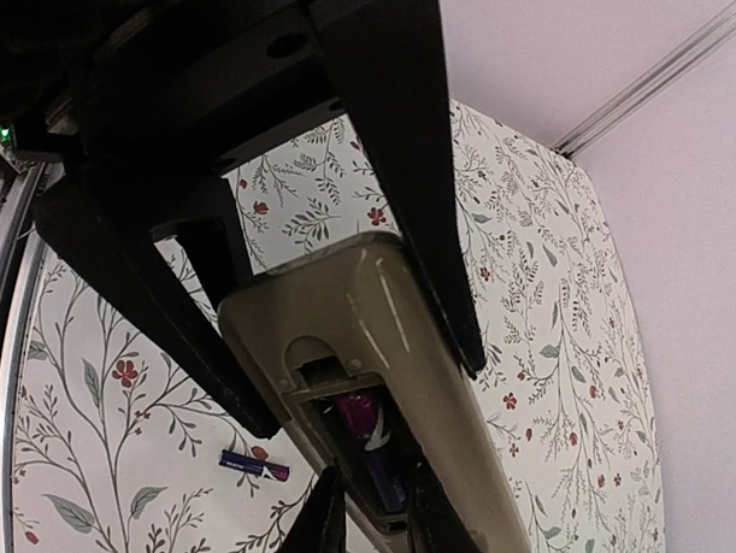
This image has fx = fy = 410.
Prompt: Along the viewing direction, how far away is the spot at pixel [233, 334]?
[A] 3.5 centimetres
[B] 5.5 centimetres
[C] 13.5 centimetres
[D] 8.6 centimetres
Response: [D]

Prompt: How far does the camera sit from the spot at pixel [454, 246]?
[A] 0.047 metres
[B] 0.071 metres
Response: [B]

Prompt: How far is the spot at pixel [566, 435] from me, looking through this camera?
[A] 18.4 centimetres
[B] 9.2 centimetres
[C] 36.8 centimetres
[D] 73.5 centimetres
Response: [C]

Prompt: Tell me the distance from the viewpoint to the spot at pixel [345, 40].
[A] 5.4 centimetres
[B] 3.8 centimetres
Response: [A]

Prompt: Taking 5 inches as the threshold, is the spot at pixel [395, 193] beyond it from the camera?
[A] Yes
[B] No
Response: [B]

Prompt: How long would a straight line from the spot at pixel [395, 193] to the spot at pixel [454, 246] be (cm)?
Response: 1.4 centimetres.

